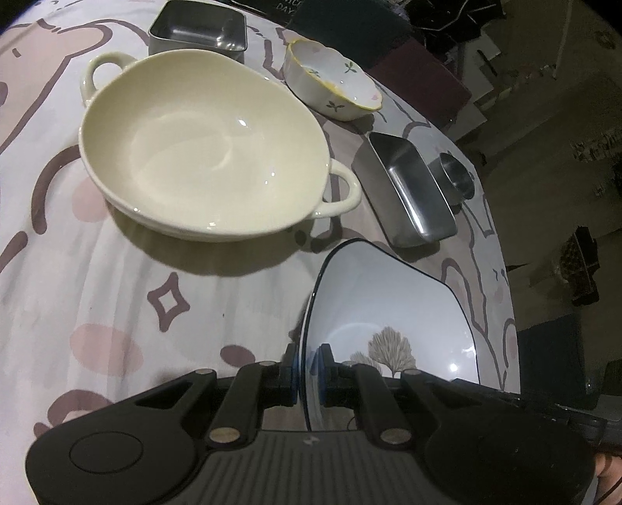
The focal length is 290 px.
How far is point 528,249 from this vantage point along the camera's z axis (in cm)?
198.2

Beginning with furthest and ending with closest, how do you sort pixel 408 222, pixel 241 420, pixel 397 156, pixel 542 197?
1. pixel 542 197
2. pixel 397 156
3. pixel 408 222
4. pixel 241 420

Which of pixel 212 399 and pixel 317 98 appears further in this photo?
pixel 317 98

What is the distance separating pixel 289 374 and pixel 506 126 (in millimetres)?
3214

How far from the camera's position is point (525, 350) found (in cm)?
95.5

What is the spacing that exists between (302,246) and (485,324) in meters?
0.324

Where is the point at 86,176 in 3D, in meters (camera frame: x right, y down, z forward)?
(-0.159, -0.076, 0.150)

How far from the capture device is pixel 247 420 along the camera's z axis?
0.217 ft

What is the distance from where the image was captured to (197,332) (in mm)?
170

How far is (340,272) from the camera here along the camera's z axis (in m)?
0.177

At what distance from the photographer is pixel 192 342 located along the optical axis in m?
0.166

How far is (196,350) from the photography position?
166 mm

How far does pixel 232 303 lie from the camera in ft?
0.619

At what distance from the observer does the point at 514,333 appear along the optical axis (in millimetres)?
449

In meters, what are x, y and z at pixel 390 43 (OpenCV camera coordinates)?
(0.294, -0.885, 0.761)

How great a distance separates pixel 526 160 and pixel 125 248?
10.367 feet

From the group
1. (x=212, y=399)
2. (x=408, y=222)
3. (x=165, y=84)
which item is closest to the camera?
(x=212, y=399)

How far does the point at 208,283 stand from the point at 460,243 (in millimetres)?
381

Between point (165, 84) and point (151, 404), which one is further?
point (165, 84)

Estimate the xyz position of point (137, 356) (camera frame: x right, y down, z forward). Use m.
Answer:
(-0.101, 0.043, 0.145)

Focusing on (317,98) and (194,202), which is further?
(317,98)

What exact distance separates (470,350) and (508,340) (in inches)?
11.86

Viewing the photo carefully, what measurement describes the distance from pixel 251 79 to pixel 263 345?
0.218 m
